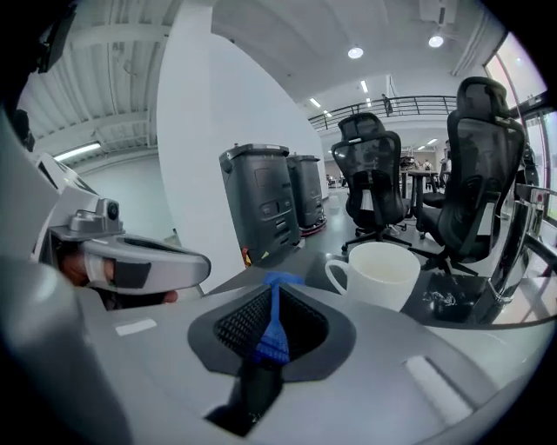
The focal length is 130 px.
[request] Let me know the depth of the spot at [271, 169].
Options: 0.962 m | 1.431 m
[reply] 0.962 m
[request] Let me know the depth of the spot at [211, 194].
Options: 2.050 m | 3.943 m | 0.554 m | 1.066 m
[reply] 0.554 m
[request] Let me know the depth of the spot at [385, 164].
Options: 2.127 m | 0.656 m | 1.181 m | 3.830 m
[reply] 0.656 m
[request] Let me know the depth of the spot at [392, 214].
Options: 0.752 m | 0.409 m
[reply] 0.752 m
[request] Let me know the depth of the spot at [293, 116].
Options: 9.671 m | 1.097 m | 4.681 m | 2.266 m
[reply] 2.266 m
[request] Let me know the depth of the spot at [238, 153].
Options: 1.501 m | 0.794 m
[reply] 0.794 m
